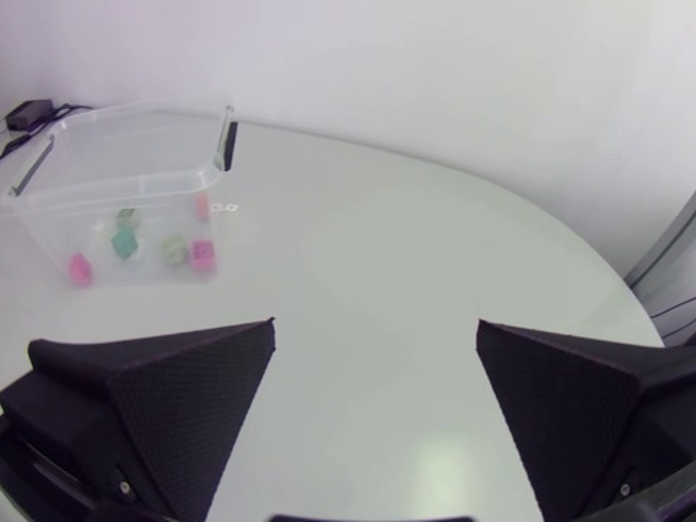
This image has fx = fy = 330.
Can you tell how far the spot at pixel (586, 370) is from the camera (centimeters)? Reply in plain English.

4.8 cm from the camera.

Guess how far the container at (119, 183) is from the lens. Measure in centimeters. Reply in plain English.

I'd estimate 23.7 cm.

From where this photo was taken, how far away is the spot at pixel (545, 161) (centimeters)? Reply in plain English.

The depth is 58.3 cm.

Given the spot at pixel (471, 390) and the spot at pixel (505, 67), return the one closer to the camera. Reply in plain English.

I'd say the spot at pixel (471, 390).

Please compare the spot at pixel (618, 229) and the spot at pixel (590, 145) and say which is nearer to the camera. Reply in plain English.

Should be the spot at pixel (590, 145).

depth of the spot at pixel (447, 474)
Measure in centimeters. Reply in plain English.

I'd say 27.6 cm.

